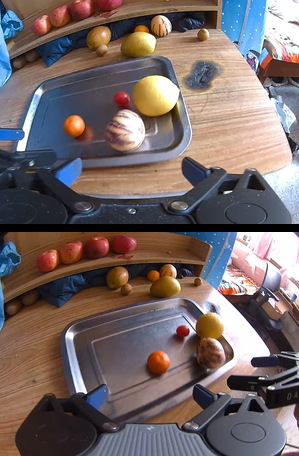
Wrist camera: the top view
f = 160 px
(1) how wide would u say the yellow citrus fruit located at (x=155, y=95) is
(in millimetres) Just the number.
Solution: 59
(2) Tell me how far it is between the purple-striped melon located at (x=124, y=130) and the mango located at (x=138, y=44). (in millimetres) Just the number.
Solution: 186
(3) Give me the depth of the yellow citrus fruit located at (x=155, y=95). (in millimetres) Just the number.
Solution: 202
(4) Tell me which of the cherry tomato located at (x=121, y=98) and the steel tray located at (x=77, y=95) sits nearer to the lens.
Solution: cherry tomato
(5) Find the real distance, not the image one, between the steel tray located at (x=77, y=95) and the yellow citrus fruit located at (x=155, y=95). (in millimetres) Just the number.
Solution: 167
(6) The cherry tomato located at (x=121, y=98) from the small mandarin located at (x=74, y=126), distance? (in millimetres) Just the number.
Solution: 83
